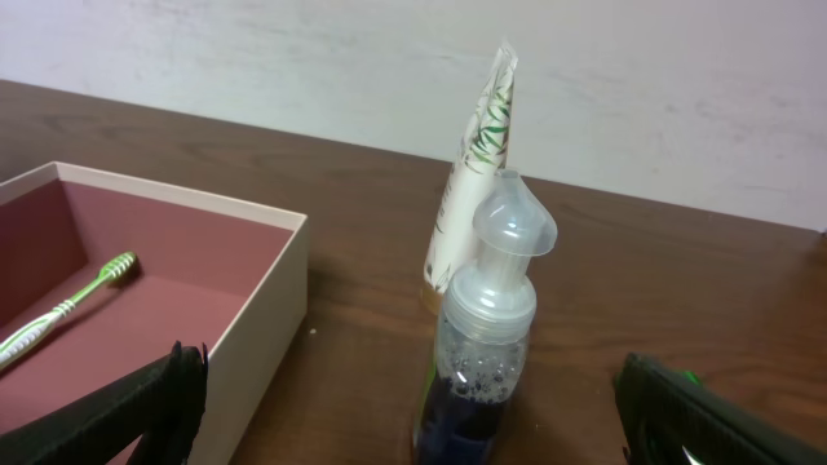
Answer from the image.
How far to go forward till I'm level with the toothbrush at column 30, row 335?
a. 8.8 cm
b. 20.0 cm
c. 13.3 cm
c
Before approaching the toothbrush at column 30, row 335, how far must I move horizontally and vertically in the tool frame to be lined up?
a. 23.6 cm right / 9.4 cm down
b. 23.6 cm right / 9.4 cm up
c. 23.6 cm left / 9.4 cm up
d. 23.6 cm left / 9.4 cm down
d
